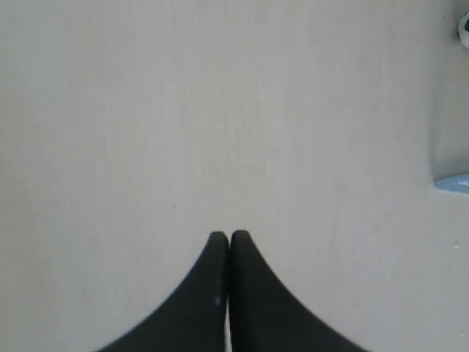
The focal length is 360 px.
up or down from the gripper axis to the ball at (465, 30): up
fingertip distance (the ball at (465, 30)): 12.0 in
